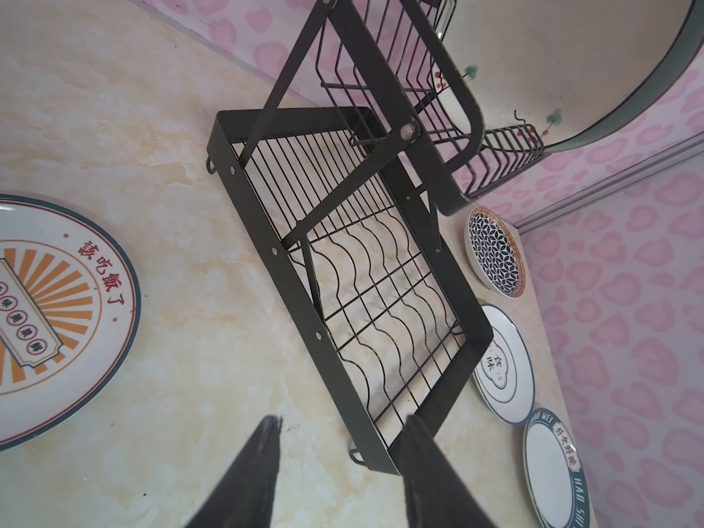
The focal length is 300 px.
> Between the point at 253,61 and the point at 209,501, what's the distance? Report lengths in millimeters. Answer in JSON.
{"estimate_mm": 567}
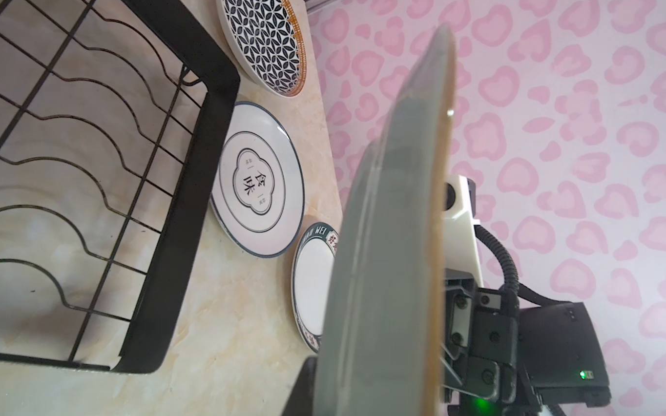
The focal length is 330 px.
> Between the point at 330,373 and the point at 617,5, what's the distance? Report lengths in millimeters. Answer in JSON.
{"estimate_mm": 750}
